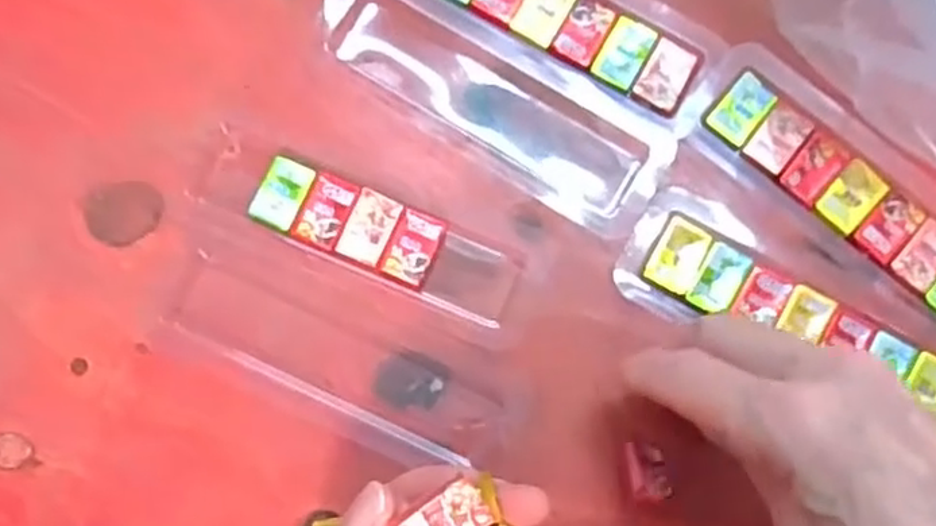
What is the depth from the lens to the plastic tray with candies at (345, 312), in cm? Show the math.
Edges: (188, 244), (530, 394)
Real size across the line of sight ~ 13.5 cm
Apparent size = sqrt((530 - 188)**2 + (394 - 244)**2) = 373 px
Focal length ~ 830 px
Depth = focal length * real size / apparent size = 830 * 13.5 / 373 = 30.0 cm
